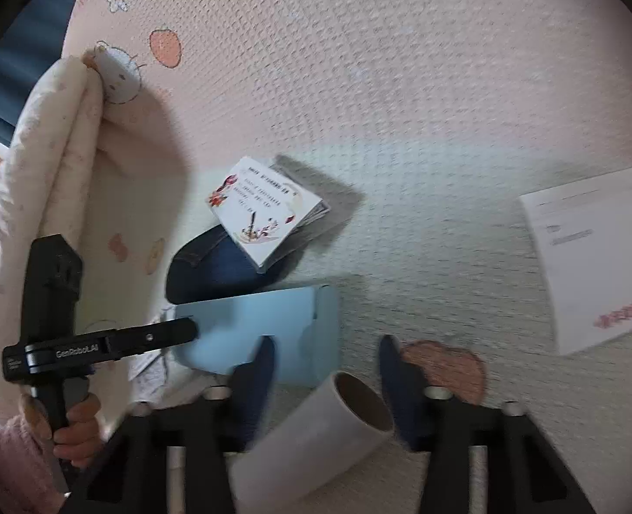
The surface at (203, 263) sits 0.235 meters from the camera.
In terms of distance to the camera, between the surface at (460, 183) and the surface at (324, 175) the larger belongs to the surface at (324, 175).
Between the surface at (202, 206) and the surface at (267, 57), the greater distance from the camera belongs to the surface at (202, 206).
From the viewpoint of this photo, the surface at (347, 264) is 0.186 meters away.
The surface at (354, 237) appears at a camera distance of 0.192 meters.
